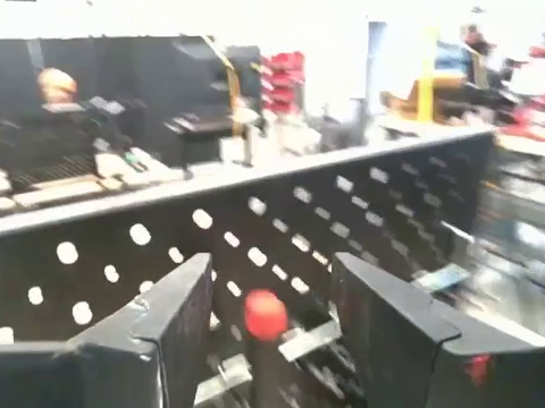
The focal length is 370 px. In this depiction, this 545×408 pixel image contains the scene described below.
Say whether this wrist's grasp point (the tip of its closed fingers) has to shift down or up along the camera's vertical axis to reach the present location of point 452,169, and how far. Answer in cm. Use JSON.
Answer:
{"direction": "up", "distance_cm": 4.1}

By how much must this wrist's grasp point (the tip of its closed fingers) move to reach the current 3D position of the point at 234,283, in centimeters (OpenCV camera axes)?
(-1.9, 1.6, 5.7)

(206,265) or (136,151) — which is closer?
(206,265)

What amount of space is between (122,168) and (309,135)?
1.86m

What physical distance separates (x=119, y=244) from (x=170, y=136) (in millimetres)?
2696

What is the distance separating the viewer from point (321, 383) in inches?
8.41

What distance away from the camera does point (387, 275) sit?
0.09 metres

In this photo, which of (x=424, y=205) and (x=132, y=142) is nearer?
(x=424, y=205)

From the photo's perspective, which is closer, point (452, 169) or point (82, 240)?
point (82, 240)

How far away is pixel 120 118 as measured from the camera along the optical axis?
2.59m

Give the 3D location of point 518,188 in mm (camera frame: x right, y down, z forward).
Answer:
(1493, -93, 2350)

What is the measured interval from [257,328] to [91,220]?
0.234 ft

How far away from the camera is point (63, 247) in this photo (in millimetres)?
119

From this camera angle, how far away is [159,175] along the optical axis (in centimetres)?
222.2

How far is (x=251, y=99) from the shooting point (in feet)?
8.64

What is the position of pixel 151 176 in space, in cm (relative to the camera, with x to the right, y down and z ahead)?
(-73.8, -16.9, 218.9)

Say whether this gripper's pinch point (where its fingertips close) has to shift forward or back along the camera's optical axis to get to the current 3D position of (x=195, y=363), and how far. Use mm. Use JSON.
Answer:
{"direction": "back", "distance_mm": 30}

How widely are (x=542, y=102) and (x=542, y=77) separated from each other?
11.3 centimetres

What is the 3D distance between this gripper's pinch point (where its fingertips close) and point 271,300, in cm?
3.4

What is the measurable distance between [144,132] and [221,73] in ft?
2.33

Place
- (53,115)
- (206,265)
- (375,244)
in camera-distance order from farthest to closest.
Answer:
1. (53,115)
2. (375,244)
3. (206,265)

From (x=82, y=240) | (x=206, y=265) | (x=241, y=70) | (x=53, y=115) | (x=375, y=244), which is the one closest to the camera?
(x=206, y=265)

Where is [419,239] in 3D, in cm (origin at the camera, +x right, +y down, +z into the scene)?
(9.2, 2.3, 23.8)

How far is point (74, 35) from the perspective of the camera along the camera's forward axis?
2.43 meters

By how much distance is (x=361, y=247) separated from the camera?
0.21m

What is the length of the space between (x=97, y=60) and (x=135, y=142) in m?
0.61

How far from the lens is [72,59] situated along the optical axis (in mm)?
2435
